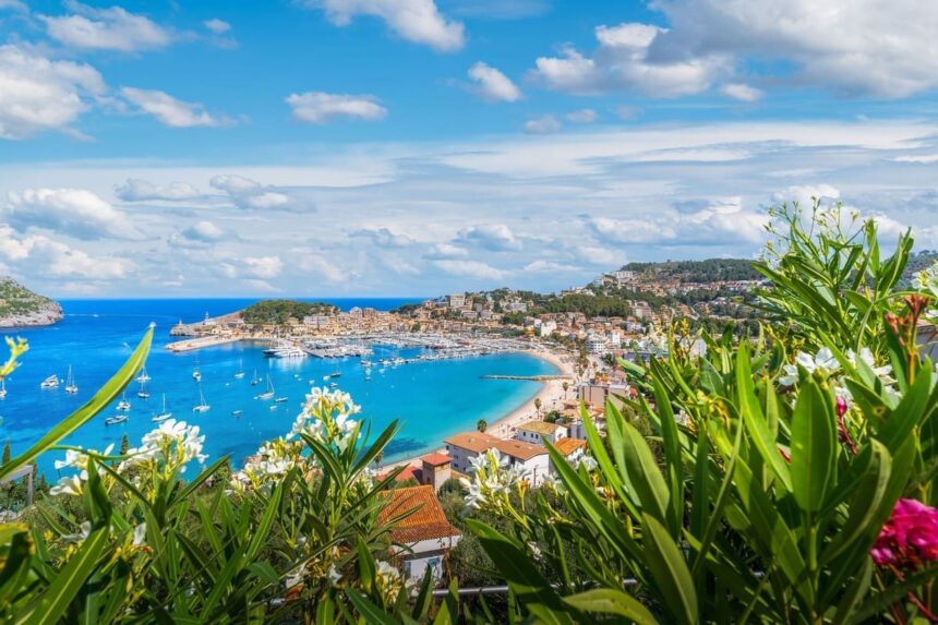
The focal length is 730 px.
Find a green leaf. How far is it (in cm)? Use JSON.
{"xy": [813, 447], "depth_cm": 69.2}
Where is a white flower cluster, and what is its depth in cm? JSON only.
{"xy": [168, 447], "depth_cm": 83.6}
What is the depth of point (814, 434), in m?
0.691
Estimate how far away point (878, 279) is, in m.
0.914
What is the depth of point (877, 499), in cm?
68.0
